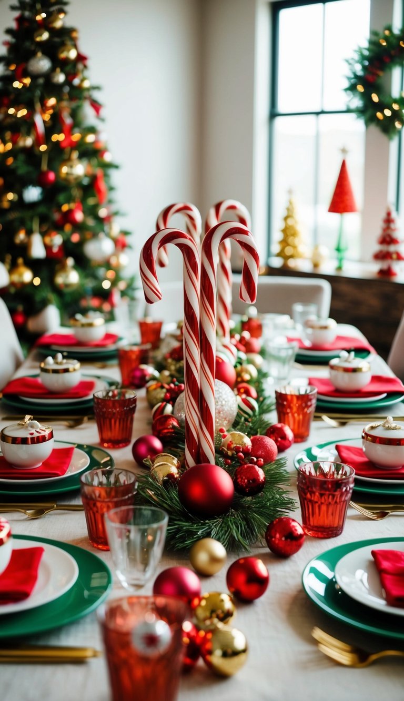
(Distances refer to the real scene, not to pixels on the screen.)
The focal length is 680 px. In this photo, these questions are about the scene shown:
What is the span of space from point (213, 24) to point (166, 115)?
776 mm

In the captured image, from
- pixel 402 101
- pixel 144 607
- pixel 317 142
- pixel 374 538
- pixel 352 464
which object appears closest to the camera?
pixel 144 607

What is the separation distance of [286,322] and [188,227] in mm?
799

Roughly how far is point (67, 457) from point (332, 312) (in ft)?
11.3

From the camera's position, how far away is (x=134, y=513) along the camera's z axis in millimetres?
784

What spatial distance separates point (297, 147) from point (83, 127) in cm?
174

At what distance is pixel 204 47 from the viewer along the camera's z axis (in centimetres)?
530

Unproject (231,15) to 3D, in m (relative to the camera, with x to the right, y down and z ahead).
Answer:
(0.22, -2.48, 5.05)

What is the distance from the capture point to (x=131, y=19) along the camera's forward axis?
15.9 ft

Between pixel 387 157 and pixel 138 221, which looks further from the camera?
pixel 138 221

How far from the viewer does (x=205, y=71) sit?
17.5 feet

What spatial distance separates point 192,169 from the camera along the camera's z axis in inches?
216

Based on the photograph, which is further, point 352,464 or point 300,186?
point 300,186

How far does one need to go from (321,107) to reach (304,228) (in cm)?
88

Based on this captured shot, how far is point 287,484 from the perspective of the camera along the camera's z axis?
1101 mm

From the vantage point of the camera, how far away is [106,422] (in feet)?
4.24

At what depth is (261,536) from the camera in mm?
941

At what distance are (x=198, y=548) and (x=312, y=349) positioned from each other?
1.32 meters

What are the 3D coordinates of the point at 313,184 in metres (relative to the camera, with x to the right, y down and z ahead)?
(0.83, -1.24, 5.10)

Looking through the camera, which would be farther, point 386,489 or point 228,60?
point 228,60

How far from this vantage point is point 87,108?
4535 millimetres

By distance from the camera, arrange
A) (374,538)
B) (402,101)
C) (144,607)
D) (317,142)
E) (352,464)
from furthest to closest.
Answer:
(317,142), (402,101), (352,464), (374,538), (144,607)

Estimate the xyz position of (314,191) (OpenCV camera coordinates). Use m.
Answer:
(0.84, -1.19, 5.10)
